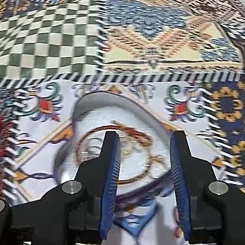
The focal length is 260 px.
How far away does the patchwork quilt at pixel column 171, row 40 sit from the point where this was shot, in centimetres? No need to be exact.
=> Close to 29 cm.
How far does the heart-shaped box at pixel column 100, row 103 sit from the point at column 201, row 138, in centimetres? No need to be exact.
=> They're about 10 cm apart.
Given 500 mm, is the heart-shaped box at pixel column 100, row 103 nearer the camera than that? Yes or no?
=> yes
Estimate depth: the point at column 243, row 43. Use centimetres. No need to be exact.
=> Roughly 30 cm.
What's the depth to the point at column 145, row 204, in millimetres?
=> 203 mm.
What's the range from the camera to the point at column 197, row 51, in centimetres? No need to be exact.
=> Close to 29 cm.
